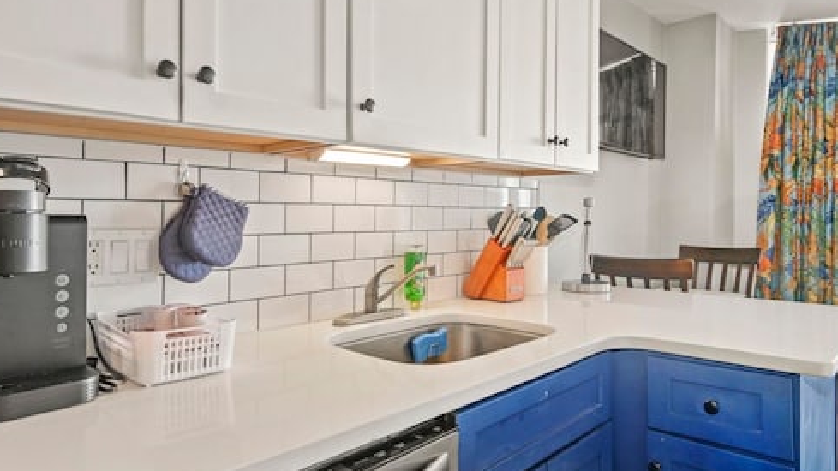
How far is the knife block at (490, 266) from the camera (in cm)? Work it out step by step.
Edge pixels: (492, 238), (492, 301)
True size ≈ 22.3 cm
Apparent size = 301 − 238 = 63 px
Focal length ≈ 590 px
Distance = focal length × true size ÷ apparent size = 590 × 22.3 ÷ 63 = 208.8 cm
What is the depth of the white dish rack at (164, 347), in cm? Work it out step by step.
Edge pixels: (100, 351), (236, 330)
True size ≈ 25.7 cm
Apparent size = √((236 − 100)² + (351 − 330)²) = 138 px
Distance = focal length × true size ÷ apparent size = 590 × 25.7 ÷ 138 = 109.9 cm
